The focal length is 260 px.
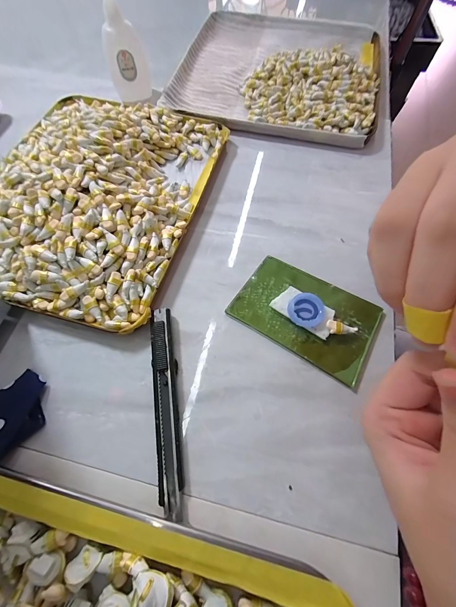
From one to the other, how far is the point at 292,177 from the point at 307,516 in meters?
0.279

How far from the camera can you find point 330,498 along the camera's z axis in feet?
0.529

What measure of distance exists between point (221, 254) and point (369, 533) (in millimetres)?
213

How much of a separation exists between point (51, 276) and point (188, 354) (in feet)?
0.383

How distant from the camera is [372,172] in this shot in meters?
0.268

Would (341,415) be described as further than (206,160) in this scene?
No

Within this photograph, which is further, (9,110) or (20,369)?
(9,110)

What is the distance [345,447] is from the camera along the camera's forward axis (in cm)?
17.1

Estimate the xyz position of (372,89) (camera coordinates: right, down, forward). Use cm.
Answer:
(16.4, -24.4, 30.0)

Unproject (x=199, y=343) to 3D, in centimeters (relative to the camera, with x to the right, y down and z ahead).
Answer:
(-2.2, 3.0, 19.9)

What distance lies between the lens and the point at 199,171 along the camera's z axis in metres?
0.267

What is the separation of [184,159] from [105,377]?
22.0cm

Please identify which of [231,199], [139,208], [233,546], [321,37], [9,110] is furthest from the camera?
[321,37]

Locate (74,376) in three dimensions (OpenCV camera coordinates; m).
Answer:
(-0.111, 0.053, 0.191)

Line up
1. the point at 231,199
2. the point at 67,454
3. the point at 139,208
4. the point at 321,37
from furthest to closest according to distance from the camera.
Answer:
the point at 321,37, the point at 231,199, the point at 139,208, the point at 67,454

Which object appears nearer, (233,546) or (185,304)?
(233,546)

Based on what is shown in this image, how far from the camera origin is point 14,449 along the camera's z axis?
168 millimetres

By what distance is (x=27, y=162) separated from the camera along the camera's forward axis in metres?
0.233

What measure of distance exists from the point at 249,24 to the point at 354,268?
0.411m

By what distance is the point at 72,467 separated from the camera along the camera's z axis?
0.543 ft

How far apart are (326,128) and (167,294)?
24.1 centimetres

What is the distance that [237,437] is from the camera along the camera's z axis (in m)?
0.174

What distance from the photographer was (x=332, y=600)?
0.418 feet
